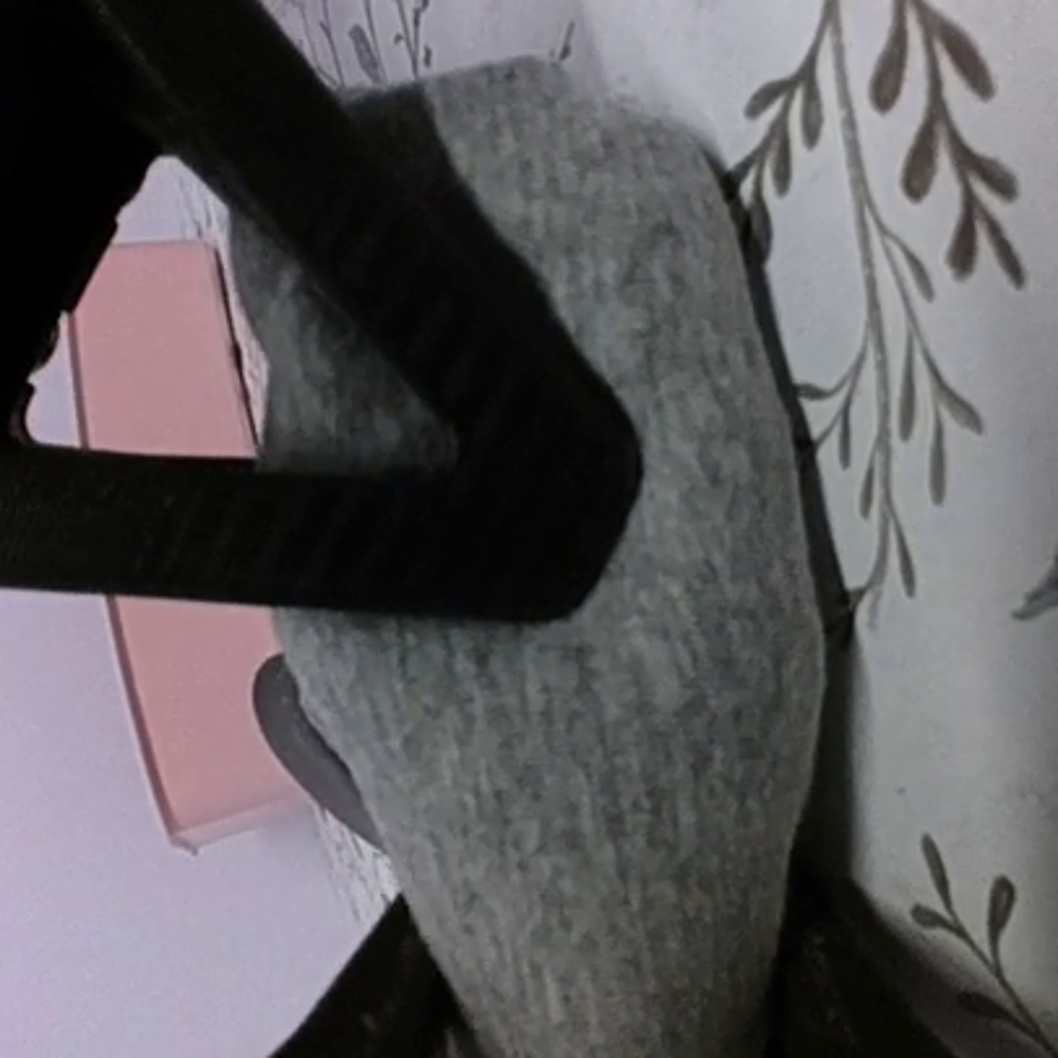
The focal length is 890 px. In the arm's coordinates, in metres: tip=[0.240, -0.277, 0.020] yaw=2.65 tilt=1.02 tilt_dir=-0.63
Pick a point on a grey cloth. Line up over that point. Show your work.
Grey cloth: at (587, 780)
Where the gripper would land: (735, 846)
Gap right in the picture ~ 0.014 m, ignoring height (the point only appears left of the landing spot because of the viewpoint)
Gap up in the picture ~ 0.035 m
Picture right, in the arm's axes = (cos(yaw), sin(yaw)) = (cos(2.65), sin(2.65)) = (-0.882, 0.472)
Picture up, in the arm's axes = (-sin(yaw), cos(yaw)) = (-0.472, -0.882)
Move = gap right * picture right + gap up * picture up = 0.014 * (-0.882, 0.472) + 0.035 * (-0.472, -0.882) = (-0.029, -0.024) m
New position = tip + move = (0.240, -0.277) + (-0.029, -0.024) = (0.211, -0.301) m
Distance to move = sqrt((-0.029)**2 + (-0.024)**2) = 0.038 m
Lined up before the move (within 0.02 m)? 0.038 >= 0.02, so no
